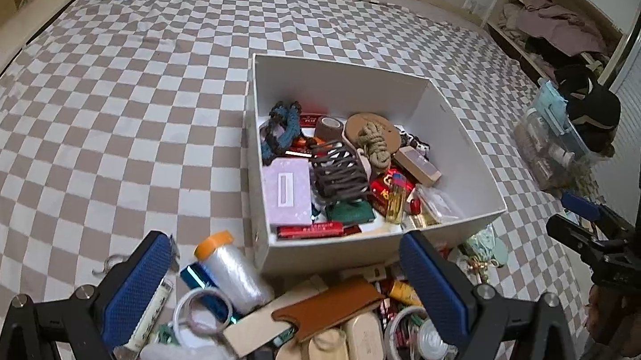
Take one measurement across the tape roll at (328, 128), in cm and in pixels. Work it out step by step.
Real size ≈ 4.2 cm
Edges: (315, 126), (343, 132)
Apparent size = sqrt((343 - 315)^2 + (132 - 126)^2) = 29 px
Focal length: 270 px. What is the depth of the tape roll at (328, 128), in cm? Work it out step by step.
Distance from the camera = focal length * real size / apparent size = 270 * 4.2 / 29 = 39.1 cm
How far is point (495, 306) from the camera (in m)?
0.054
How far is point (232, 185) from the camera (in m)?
0.353
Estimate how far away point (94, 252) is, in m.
0.240
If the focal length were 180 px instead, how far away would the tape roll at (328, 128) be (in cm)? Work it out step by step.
Distance from the camera = focal length * real size / apparent size = 180 * 4.2 / 29 = 26.1 cm
